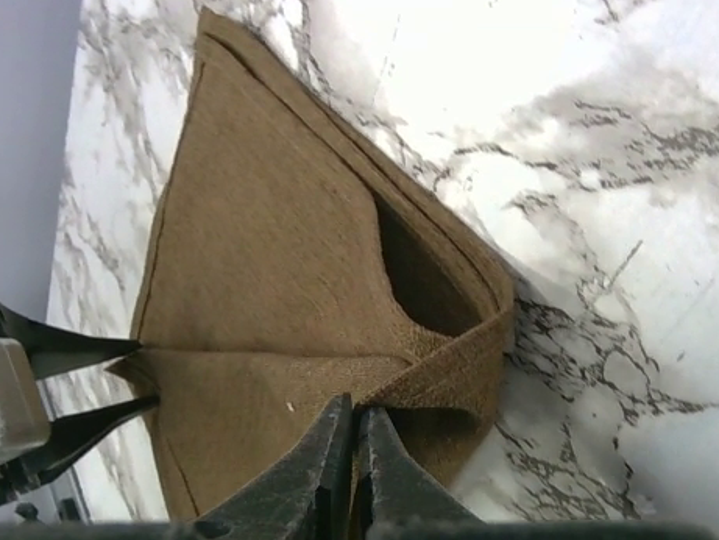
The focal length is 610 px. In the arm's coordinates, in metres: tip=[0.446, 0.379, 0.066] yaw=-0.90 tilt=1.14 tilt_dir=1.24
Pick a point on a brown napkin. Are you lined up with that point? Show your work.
Brown napkin: pixel (309, 277)
Where the gripper would land if lowered vertically: (431, 408)
Offset right in the image: about -0.082 m
Offset up in the image: about 0.043 m
Image right, in the arm's axes = (cos(yaw), sin(yaw)) = (cos(-0.90), sin(-0.90)) = (0.622, -0.783)
Image up, in the arm's axes = (-sin(yaw), cos(yaw)) = (0.783, 0.622)
Move = offset right * image right + offset up * image up = -0.082 * (0.622, -0.783) + 0.043 * (0.783, 0.622) = (-0.017, 0.091) m
New position = tip + move = (0.446, 0.379) + (-0.017, 0.091) = (0.429, 0.470) m
Distance to move = sqrt((-0.017)^2 + 0.091^2) = 0.093 m
Lined up (within 0.02 m)? 0.093 >= 0.02, so no
